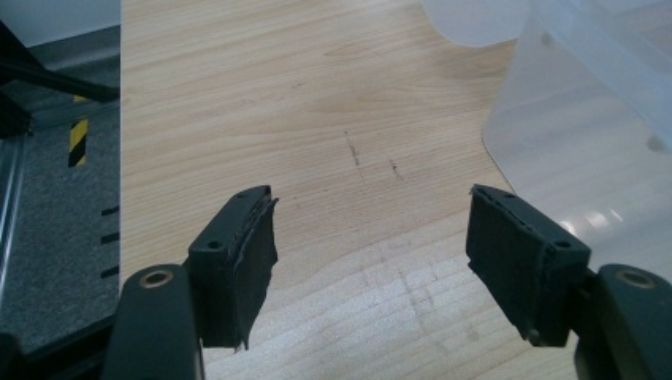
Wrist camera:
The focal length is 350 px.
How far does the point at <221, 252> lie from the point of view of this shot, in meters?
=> Somewhere near 0.069m.
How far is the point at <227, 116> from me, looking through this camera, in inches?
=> The camera is 9.7in from the point at <227, 116>.
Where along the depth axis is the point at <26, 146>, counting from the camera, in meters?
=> Estimated at 1.060m.
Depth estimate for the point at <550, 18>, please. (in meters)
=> 0.138m or so.
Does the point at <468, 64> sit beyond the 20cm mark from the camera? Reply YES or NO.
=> YES
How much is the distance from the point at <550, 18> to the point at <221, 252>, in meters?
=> Roughly 0.153m in a straight line.
